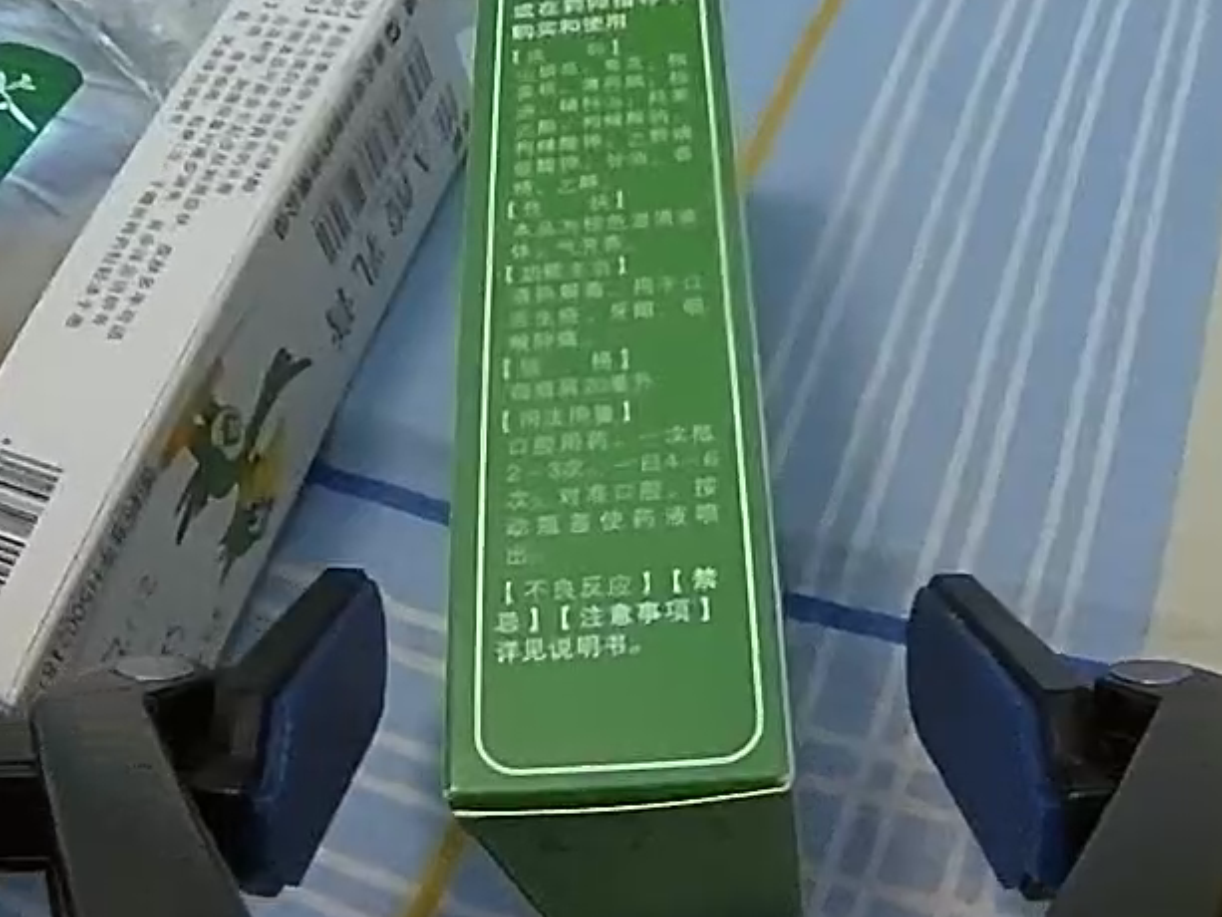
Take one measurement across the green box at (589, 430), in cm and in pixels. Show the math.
Actual size ≈ 3.0 cm
Opposite edges: (455, 442), (763, 415)
Apparent size = √((763 - 455)² + (442 - 415)²) = 309 px
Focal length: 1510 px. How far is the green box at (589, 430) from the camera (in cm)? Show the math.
Depth = focal length × actual size / apparent size = 1510 × 3.0 / 309 = 14.7 cm
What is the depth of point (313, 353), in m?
0.21
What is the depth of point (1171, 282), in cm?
21.2
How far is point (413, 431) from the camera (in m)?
0.21
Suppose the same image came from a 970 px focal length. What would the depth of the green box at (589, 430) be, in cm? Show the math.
Depth = focal length × actual size / apparent size = 970 × 3.0 / 309 = 9.4 cm
